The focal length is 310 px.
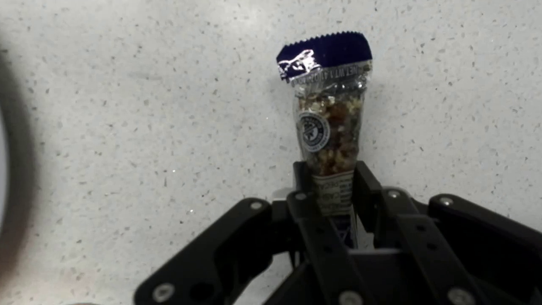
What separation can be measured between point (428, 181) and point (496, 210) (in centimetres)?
5.8

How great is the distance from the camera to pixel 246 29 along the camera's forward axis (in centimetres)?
18.2

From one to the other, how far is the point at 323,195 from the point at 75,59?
0.507 ft

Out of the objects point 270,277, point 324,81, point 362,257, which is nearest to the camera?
point 362,257

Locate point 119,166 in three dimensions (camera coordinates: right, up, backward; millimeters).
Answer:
(-91, -10, -182)

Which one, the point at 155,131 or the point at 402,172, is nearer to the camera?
the point at 155,131

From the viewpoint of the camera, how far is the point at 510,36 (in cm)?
20.4

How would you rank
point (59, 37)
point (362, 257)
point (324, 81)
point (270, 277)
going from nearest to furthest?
point (362, 257) → point (324, 81) → point (59, 37) → point (270, 277)

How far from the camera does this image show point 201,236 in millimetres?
102

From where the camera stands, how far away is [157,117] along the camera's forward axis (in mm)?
181

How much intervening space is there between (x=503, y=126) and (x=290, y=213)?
183mm

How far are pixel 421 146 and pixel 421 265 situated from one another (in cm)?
14.2

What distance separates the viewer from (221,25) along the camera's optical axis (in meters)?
0.180

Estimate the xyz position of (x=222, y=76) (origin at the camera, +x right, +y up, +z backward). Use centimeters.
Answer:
(-3.1, 4.3, -18.3)

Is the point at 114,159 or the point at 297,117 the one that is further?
the point at 114,159

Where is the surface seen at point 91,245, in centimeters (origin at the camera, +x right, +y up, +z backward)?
(-10.9, -5.8, -18.5)

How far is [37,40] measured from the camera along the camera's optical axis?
168 mm

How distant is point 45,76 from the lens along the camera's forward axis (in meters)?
0.171

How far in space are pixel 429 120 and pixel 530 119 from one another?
0.247ft

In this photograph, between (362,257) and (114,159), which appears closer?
(362,257)

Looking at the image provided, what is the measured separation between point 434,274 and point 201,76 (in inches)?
6.00

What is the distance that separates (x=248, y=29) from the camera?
0.182m

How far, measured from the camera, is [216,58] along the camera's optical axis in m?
0.182
